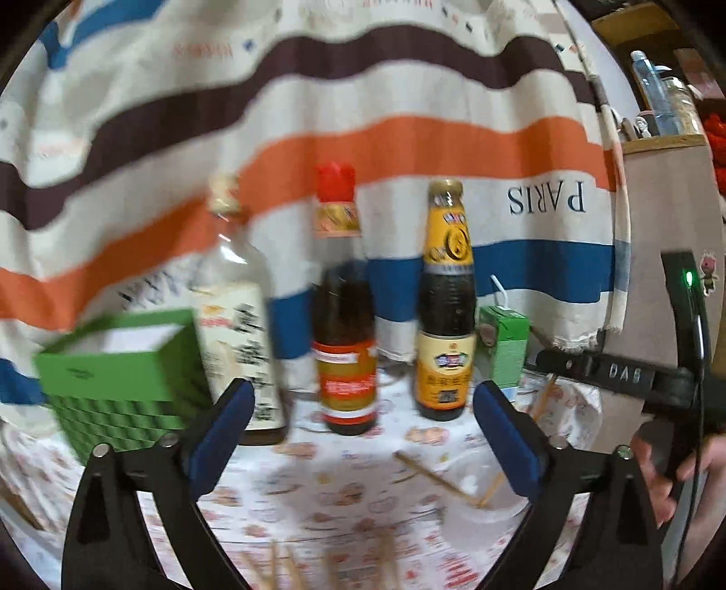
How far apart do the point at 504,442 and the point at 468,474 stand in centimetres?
25.8

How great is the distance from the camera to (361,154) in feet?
0.816

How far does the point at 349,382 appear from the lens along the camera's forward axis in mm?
244

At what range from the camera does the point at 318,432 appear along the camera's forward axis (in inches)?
10.36

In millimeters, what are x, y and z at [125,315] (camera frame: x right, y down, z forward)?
(-291, 16, 251)

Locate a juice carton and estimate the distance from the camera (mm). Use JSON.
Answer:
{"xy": [504, 344], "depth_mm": 270}

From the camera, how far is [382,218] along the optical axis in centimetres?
26.0

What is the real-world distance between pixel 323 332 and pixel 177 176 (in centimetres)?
22.2

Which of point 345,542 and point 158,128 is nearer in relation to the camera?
point 158,128

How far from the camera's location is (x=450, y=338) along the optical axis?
0.250m

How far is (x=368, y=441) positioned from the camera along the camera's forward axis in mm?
249

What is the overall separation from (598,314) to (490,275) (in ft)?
0.485

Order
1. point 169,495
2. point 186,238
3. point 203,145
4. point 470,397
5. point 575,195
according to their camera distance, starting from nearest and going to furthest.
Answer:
1. point 169,495
2. point 575,195
3. point 203,145
4. point 186,238
5. point 470,397

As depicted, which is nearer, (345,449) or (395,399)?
(345,449)

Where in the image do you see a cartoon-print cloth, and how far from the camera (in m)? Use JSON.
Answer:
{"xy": [345, 480], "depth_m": 0.235}

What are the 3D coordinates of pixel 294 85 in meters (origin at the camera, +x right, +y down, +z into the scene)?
(-0.064, -0.209, 0.201)

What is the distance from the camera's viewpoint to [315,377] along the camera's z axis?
0.276 m

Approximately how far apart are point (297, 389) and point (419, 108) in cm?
31.3

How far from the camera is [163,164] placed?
20.0cm
